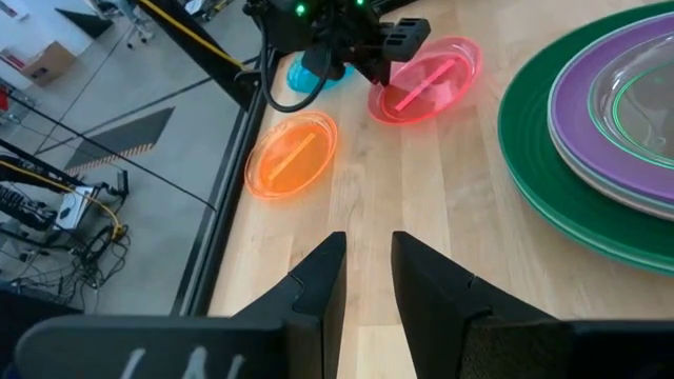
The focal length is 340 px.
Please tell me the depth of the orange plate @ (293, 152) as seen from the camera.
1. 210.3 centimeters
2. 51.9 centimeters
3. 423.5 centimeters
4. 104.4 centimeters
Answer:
2
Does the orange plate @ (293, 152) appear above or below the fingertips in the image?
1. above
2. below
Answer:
1
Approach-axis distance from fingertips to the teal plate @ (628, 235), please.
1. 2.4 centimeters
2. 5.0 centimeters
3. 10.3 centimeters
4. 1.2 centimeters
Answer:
3
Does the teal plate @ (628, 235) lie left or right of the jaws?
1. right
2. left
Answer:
1
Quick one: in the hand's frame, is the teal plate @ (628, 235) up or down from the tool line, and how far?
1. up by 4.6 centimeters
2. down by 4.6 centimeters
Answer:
2
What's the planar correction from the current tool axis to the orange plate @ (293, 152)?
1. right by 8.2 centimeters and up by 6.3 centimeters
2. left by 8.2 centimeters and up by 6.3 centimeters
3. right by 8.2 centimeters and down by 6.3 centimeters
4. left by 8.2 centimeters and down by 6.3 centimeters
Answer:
4
